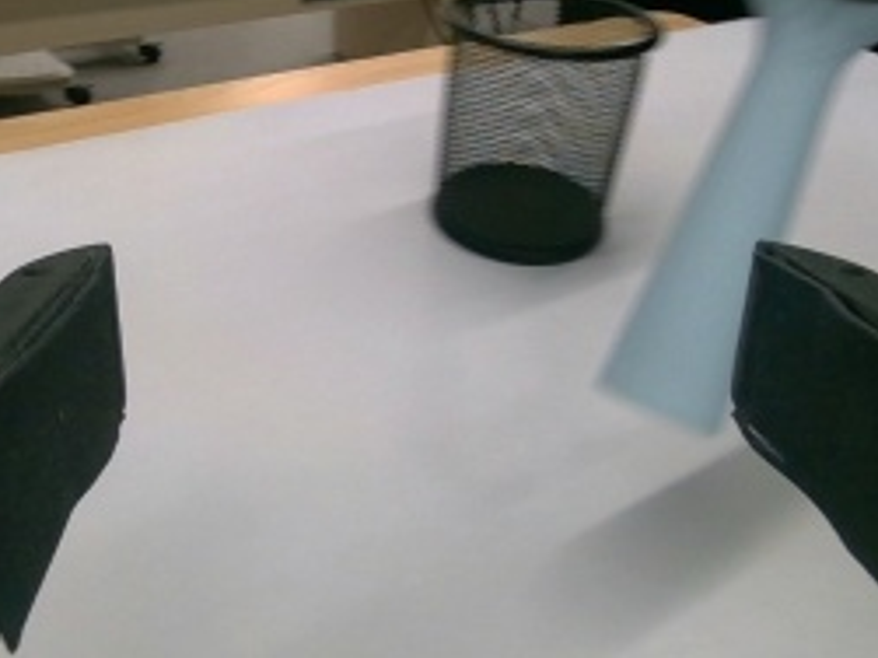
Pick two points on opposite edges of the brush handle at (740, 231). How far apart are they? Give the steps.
True size ≈ 9.8 cm
Edges: (657, 407), (831, 40)
Size in the image = √((831 − 657)² + (407 − 40)²) = 406 px
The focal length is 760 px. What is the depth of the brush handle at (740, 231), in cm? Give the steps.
Distance from the camera = focal length × true size ÷ size in the image = 760 × 9.8 ÷ 406 = 18.3 cm
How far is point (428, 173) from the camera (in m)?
0.402
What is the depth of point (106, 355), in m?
0.093
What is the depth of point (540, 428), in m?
0.252
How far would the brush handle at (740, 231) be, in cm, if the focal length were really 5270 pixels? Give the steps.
Distance from the camera = focal length × true size ÷ size in the image = 5270 × 9.8 ÷ 406 = 127.2 cm
